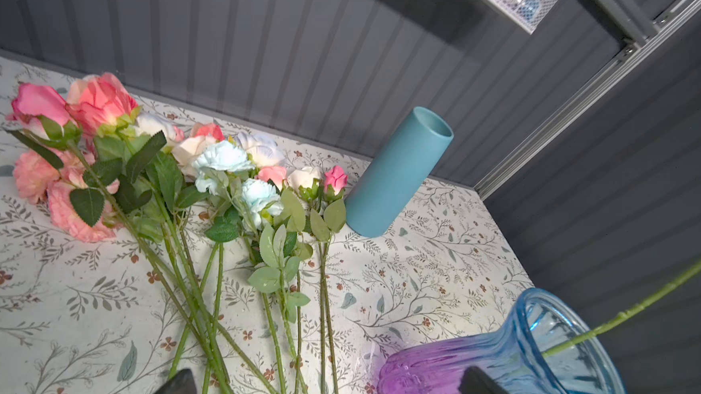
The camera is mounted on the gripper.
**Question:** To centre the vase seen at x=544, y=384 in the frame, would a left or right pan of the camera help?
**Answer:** right

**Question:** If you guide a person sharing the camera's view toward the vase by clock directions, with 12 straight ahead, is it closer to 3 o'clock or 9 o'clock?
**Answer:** 3 o'clock

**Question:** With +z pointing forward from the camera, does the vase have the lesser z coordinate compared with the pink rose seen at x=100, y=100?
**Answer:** yes

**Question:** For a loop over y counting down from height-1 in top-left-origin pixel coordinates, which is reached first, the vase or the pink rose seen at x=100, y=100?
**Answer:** the vase

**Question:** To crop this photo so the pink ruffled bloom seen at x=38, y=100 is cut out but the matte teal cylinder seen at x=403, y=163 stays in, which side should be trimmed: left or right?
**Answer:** left

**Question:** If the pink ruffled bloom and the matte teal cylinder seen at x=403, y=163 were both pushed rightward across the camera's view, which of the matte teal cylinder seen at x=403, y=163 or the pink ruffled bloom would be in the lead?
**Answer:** the matte teal cylinder

